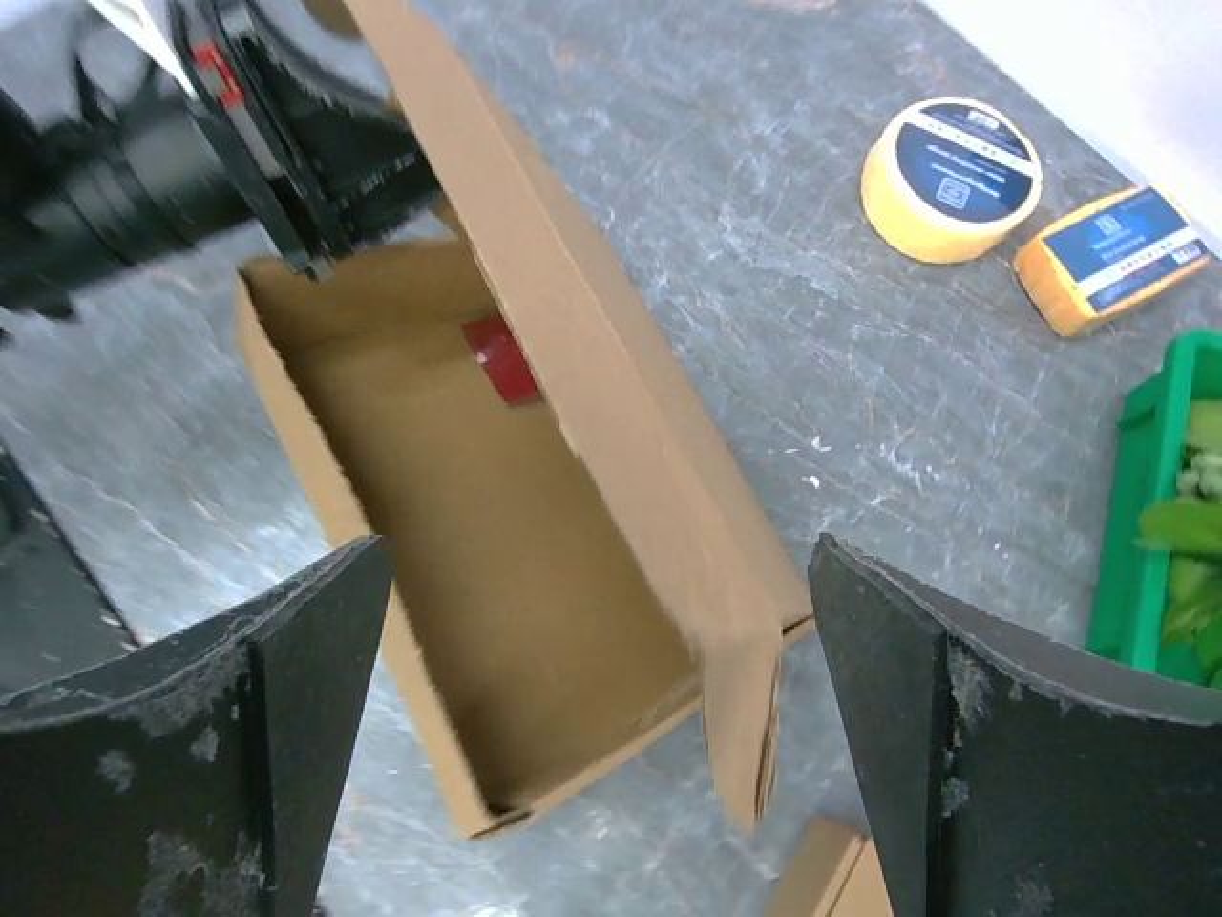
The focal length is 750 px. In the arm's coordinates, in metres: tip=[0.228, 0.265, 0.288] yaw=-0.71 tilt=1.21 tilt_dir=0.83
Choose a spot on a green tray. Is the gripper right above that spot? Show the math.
Green tray: at (1131, 593)
Spot straight below the gripper: (561, 649)
Error right in the picture: about 0.305 m
Error up in the picture: about 0.025 m
Picture right, in the arm's axes = (cos(yaw), sin(yaw)) = (cos(-0.71), sin(-0.71)) = (0.758, -0.652)
Picture up, in the arm's axes = (-sin(yaw), cos(yaw)) = (0.652, 0.758)
Move = error right * picture right + error up * picture up = 0.305 * (0.758, -0.652) + 0.025 * (0.652, 0.758) = (0.247, -0.180) m
New position = tip + move = (0.228, 0.265) + (0.247, -0.180) = (0.475, 0.085) m
Distance to move = sqrt(0.247^2 + (-0.180)^2) = 0.306 m
Lined up (within 0.02 m)? 0.306 >= 0.02, so no
